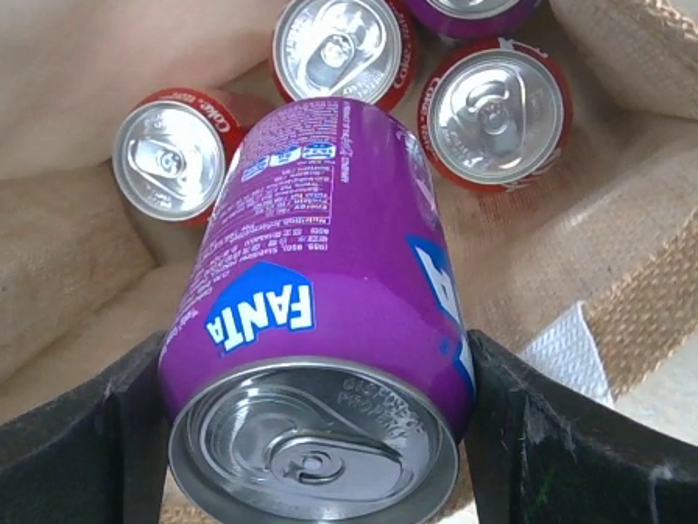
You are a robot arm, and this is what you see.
Along the viewing direction, how far away is point x=47, y=264, in centimeters? Format: JSON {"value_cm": 29.4}
What's the depth of point x=225, y=24 in this frame, in centimeters? Format: JSON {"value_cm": 31.3}
please estimate depth for point x=335, y=256
Answer in centimeters. Format: JSON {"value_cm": 11.1}
Could you estimate how far point x=421, y=94 is from the camera, in centimeters? Format: JSON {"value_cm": 26.5}
depth of point x=438, y=406
Answer in centimeters. Format: JSON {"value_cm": 10.8}
Which is nearest the camera out of point x=585, y=382 and point x=14, y=331? Format: JSON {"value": "point x=585, y=382"}
